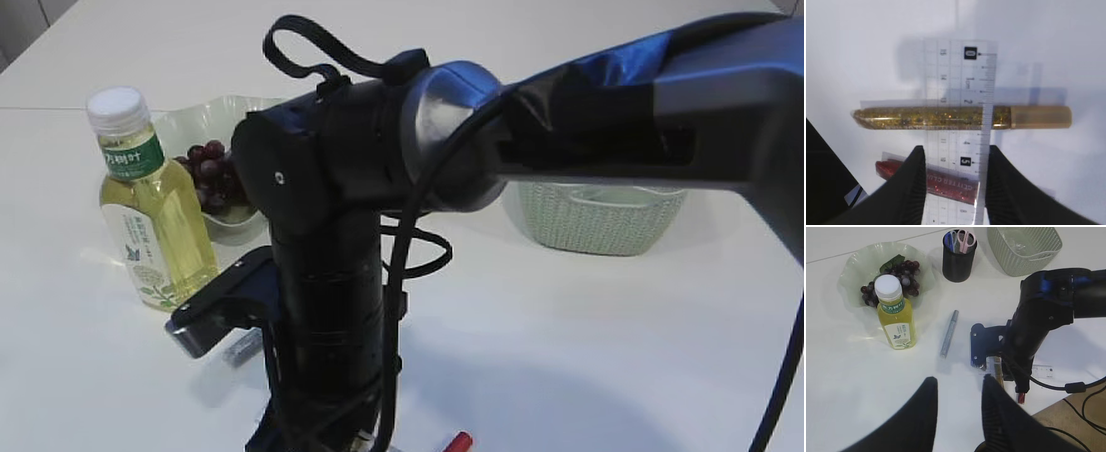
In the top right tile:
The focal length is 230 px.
The 3D distance between the gold glue pen near 960,117 and pixel 1026,184 comes to 6.3 cm.
From where the picture was taken, pixel 898,191 is about 7.7 cm away.
The z-distance from the camera to the gold glue pen near 960,117 is 13.7 cm.
